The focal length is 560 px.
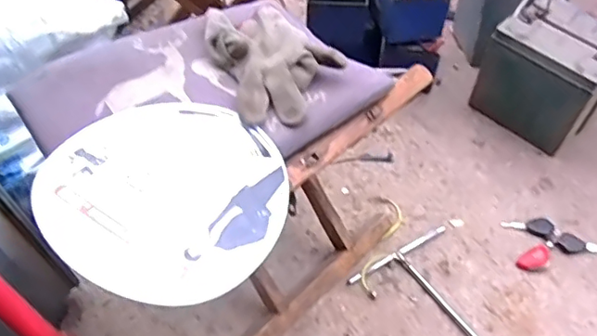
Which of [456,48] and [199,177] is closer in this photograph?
[199,177]

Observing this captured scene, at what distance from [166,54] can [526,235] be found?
1.927 ft

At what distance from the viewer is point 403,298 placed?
0.761 m

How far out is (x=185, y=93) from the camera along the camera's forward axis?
1.856ft

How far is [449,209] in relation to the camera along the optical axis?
2.848ft

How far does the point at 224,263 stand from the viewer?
433 millimetres

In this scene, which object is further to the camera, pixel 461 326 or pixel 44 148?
pixel 461 326

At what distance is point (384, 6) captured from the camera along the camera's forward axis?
942 millimetres

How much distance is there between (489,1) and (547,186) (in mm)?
344

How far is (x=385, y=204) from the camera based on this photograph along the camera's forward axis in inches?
34.30

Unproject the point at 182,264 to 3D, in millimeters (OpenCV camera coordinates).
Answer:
(-91, 76, 435)

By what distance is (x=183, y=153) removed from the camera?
51.3 centimetres

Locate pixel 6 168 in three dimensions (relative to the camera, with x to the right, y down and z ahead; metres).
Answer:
(-0.385, 0.001, 0.730)

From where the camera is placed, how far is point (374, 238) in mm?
804

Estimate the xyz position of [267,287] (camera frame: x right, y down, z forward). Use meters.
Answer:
(-0.039, 0.149, 0.695)

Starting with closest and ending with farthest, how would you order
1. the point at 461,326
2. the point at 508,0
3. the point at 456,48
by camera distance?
the point at 461,326 → the point at 508,0 → the point at 456,48

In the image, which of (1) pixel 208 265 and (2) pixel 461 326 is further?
(2) pixel 461 326

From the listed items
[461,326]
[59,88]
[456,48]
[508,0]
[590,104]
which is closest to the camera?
[59,88]

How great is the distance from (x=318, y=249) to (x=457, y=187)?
259 millimetres

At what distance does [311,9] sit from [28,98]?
51.6 centimetres

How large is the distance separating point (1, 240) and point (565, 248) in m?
0.746

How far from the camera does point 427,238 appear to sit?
0.831 m

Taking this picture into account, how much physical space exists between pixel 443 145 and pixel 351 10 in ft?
0.905
